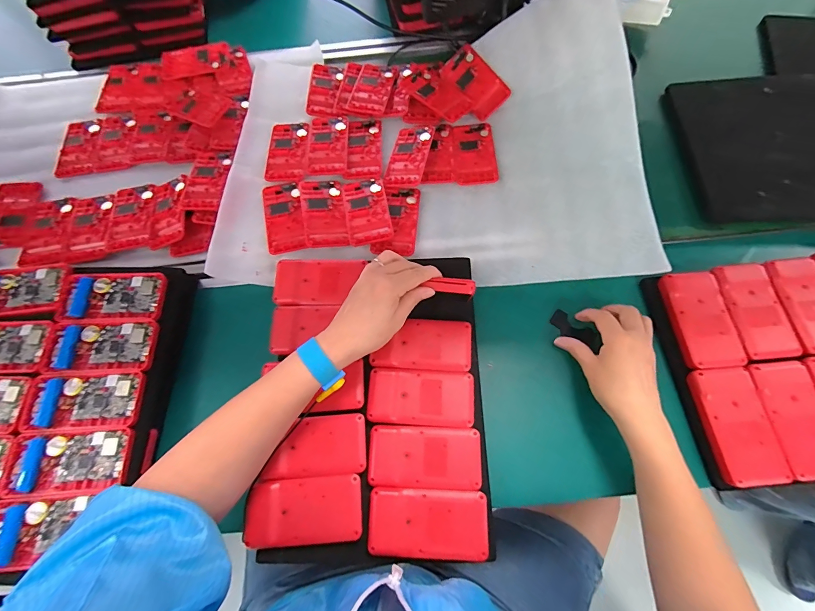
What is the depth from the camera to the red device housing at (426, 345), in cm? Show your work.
Edge pixels: (370, 355), (471, 360)
True span parallel to the image plane ≈ 12.6 cm
Span in the image = √((471 - 370)² + (360 - 355)²) = 101 px
Focal length ≈ 360 px
Distance from the camera = focal length · true span / span in the image = 360 · 12.6 / 101 = 44.9 cm
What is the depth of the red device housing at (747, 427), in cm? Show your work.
Edge pixels: (711, 370), (762, 486)
True span parallel to the image plane ≈ 13.8 cm
Span in the image = √((762 - 711)² + (486 - 370)²) = 127 px
Distance from the camera = focal length · true span / span in the image = 360 · 13.8 / 127 = 39.1 cm
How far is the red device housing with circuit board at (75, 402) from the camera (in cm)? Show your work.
Edge pixels: (24, 403), (142, 399)
True span parallel to the image plane ≈ 13.1 cm
Span in the image = √((142 - 24)² + (403 - 399)²) = 118 px
Distance from the camera = focal length · true span / span in the image = 360 · 13.1 / 118 = 40.0 cm
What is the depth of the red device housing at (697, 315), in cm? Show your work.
Edge pixels: (684, 273), (719, 368)
True span parallel to the image plane ≈ 12.5 cm
Span in the image = √((719 - 684)² + (368 - 273)²) = 101 px
Distance from the camera = focal length · true span / span in the image = 360 · 12.5 / 101 = 44.6 cm
